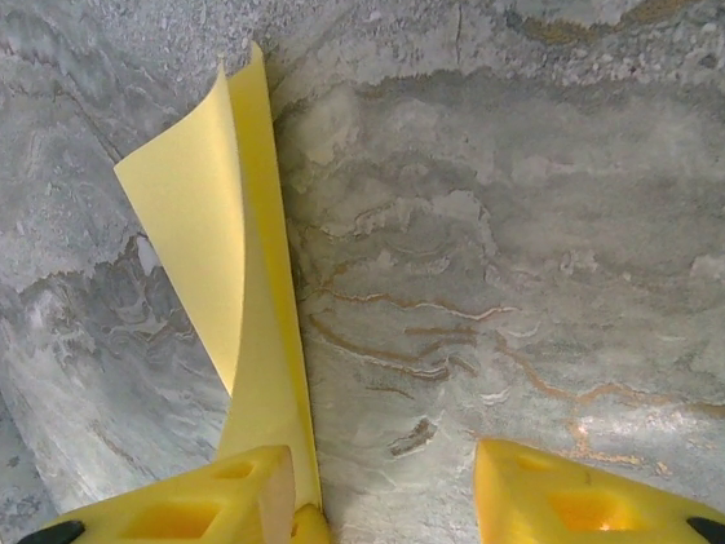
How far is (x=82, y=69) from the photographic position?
0.22 m

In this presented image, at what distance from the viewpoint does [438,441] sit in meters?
0.14

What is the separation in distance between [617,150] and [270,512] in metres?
0.09

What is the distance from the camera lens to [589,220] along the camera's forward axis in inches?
3.80

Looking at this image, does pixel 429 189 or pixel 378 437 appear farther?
pixel 378 437

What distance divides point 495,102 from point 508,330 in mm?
51

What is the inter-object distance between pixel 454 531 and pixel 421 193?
0.10m

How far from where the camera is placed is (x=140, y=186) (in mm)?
212

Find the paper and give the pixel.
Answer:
(237, 290)

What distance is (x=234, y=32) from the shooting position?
0.483ft

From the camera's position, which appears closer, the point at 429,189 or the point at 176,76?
the point at 429,189

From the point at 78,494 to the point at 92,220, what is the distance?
38.1cm

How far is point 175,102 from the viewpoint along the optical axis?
179 mm

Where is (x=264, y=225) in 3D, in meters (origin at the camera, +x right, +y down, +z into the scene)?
(-0.030, -0.014, 0.154)

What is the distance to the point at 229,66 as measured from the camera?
0.15 meters

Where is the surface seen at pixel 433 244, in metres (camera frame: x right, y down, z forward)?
(0.017, -0.007, 0.123)

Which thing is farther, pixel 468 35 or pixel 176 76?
pixel 176 76

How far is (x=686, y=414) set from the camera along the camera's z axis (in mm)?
95
